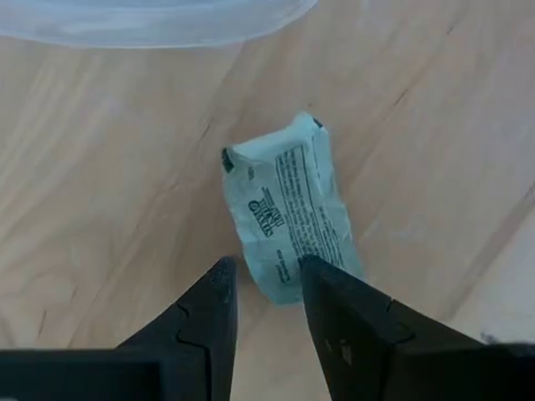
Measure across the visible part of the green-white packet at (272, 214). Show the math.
Physical size ≈ 3.0 cm
Edges: (235, 224), (339, 198)
Apparent size = √((339 - 235)² + (224 - 198)²) = 107 px
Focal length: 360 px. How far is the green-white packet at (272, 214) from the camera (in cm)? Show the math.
Distance from the camera = focal length × physical size / apparent size = 360 × 3.0 / 107 = 10.1 cm
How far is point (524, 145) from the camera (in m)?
0.100
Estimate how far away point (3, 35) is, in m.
0.096
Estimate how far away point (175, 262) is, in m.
0.106
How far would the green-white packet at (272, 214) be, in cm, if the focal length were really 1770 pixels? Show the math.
Distance from the camera = focal length × physical size / apparent size = 1770 × 3.0 / 107 = 49.6 cm
